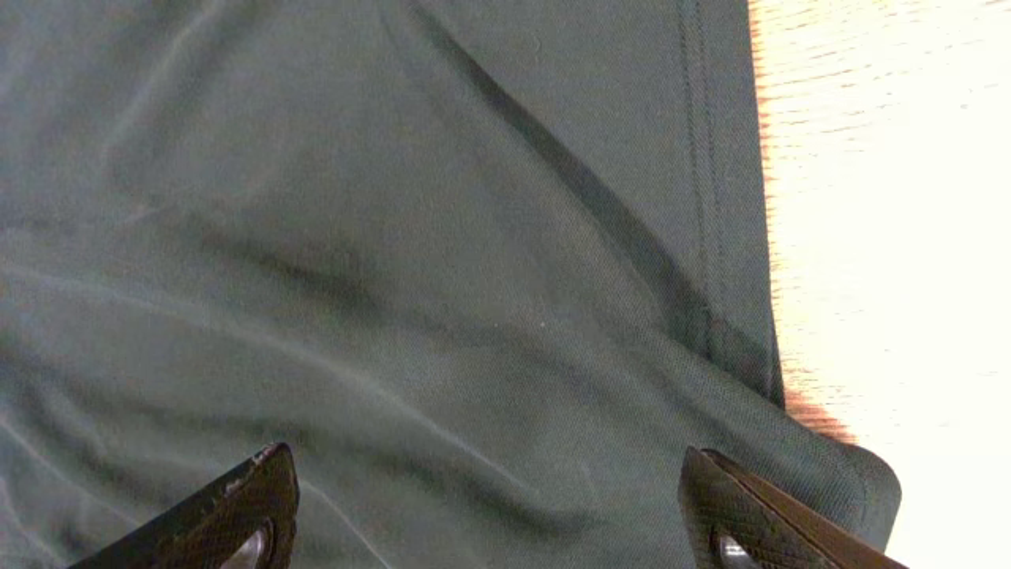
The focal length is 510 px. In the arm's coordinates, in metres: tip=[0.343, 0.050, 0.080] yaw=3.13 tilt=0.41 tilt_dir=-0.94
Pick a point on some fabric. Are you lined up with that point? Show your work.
Fabric: pixel (384, 215)
Where the gripper would land: (565, 355)
Error right in the image ≈ -0.071 m
Error up in the image ≈ 0.049 m
Image right, in the arm's axes = (cos(yaw), sin(yaw)) = (cos(3.13), sin(3.13)) = (-1.000, 0.012)
Image up, in the arm's axes = (-sin(yaw), cos(yaw)) = (-0.012, -1.000)
Move = error right × image right + error up × image up = -0.071 × (-1.000, 0.012) + 0.049 × (-0.012, -1.000) = (0.070, -0.050) m
Goal = tip + move = (0.343, 0.050) + (0.070, -0.050) = (0.413, 0.000) m
Length of the move = √(0.070² + (-0.050)²) = 0.086 m
Lined up (within 0.02 m)? 0.086 ≥ 0.02, so no
